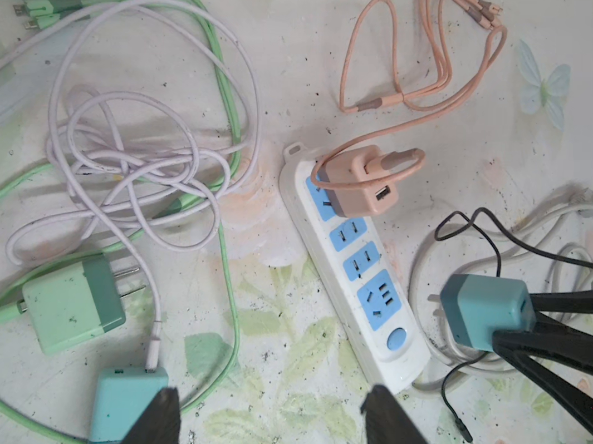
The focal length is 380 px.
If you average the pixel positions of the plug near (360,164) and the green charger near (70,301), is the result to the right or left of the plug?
Left
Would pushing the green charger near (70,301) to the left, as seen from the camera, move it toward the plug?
No
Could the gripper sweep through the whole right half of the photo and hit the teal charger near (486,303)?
Yes
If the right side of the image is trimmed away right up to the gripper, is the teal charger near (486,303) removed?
Yes
